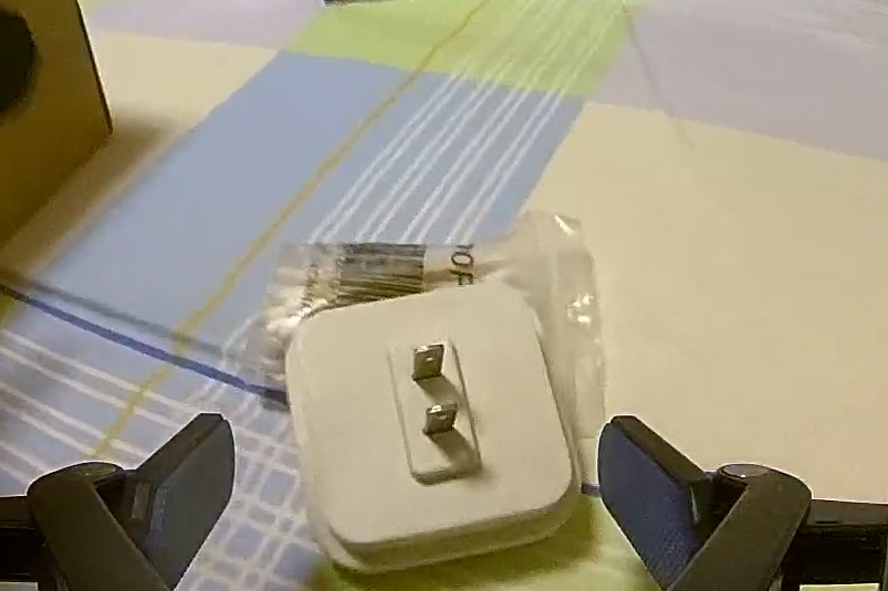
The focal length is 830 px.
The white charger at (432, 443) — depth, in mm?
172 mm
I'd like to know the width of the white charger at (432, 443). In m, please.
0.058 m
